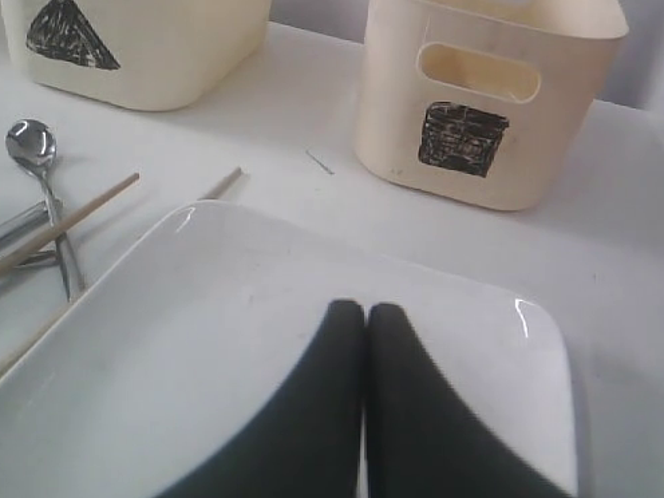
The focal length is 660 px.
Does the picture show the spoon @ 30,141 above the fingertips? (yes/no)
Yes
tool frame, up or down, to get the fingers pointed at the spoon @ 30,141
down
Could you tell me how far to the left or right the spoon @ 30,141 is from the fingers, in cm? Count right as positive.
-22.0
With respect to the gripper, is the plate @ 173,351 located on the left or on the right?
left
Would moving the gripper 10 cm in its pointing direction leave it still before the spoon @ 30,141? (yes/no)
Yes
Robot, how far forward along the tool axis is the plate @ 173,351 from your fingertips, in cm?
17.2
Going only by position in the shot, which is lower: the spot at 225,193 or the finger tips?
The finger tips
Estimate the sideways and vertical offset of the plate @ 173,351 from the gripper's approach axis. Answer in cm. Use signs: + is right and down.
(-9.2, 12.4)
